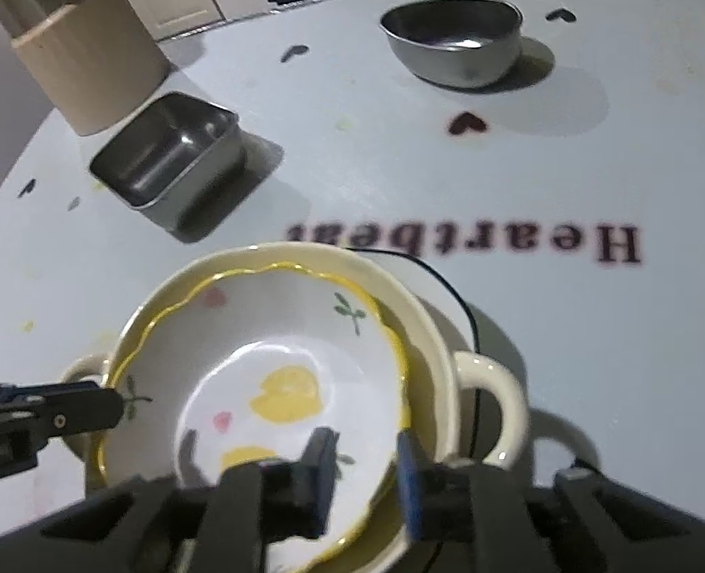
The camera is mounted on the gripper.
Looking at the point at (199,310) and the point at (200,170), the one further back is the point at (200,170).
The point at (165,87) is at a depth of 55.5 centimeters.
The segment joining the point at (200,170) and the point at (662,487) has a length of 34.7 centimeters.
Subtracting the depth of the point at (662,487) from that of the point at (577,148) gives 12.0 centimeters.
Looking through the camera, the point at (438,194) is about 33.4 centimeters away.
The point at (165,87) and the point at (438,194) sit about 39.1 centimeters from each other.
